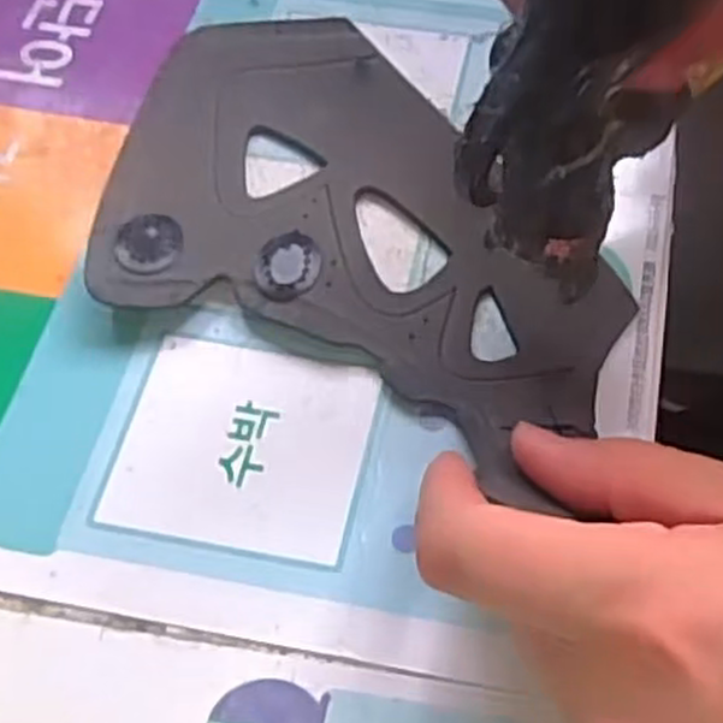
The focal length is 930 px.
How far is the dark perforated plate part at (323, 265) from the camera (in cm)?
28.8
